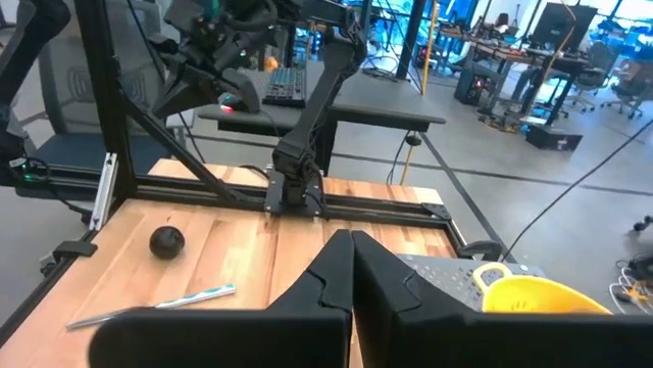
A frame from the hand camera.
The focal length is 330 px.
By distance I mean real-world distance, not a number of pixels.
Between pixel (256, 172) and pixel (466, 292), the distance is 61cm.
The distance between the lens and pixel (613, 212) is 285cm.
Relative to the camera, pixel (466, 292) sits at a depth of 42cm.
Pixel (469, 18) is at a depth of 514cm.
